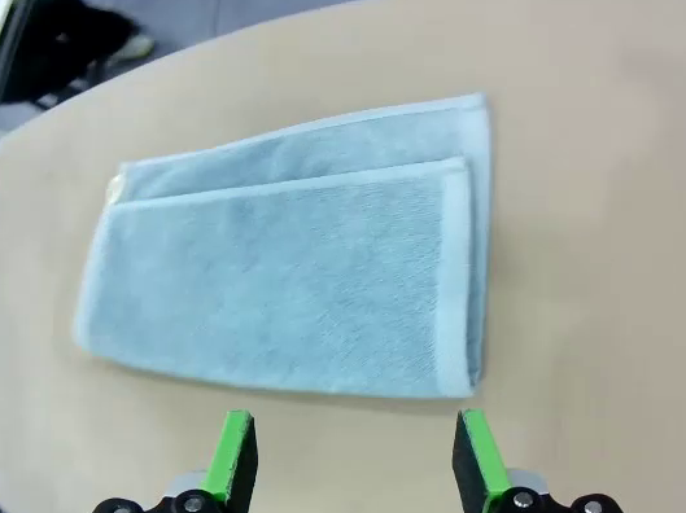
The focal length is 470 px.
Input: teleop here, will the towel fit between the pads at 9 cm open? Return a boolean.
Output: False
